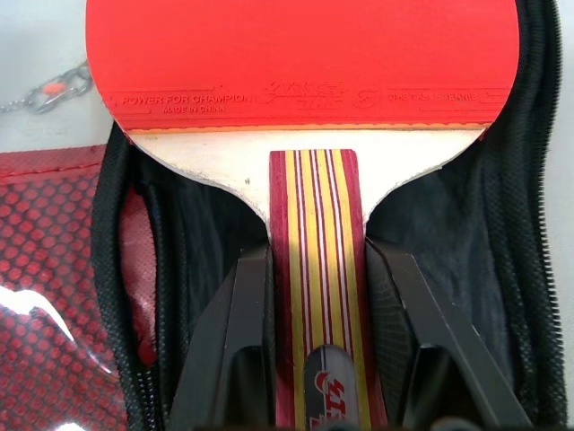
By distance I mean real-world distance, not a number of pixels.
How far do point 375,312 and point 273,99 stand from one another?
0.07m

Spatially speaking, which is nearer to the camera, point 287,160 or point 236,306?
point 236,306

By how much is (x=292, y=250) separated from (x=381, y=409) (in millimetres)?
40

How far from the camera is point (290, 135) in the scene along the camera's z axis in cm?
10.4

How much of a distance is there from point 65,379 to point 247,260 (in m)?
0.07

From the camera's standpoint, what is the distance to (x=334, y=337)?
7.9 cm

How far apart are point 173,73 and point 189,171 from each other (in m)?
0.03

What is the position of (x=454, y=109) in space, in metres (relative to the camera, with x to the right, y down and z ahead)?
(0.052, -0.033, 0.107)

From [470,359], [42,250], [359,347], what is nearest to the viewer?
[470,359]

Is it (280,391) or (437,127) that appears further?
(437,127)

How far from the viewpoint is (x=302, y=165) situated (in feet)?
0.32

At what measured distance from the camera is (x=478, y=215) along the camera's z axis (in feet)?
0.39

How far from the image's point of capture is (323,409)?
73 mm

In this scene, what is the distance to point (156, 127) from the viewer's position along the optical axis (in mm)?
104

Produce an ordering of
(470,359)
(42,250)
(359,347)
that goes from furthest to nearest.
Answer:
(42,250) → (359,347) → (470,359)

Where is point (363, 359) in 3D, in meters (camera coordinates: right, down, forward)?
(0.018, 0.032, 0.078)

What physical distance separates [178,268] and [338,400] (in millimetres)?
64

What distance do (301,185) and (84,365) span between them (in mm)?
82

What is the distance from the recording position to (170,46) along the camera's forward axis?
0.341 ft

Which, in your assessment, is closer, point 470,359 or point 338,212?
point 470,359

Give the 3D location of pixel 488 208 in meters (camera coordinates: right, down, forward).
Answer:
(0.070, -0.003, 0.120)

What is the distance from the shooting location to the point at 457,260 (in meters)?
0.12

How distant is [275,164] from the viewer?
3.91 inches
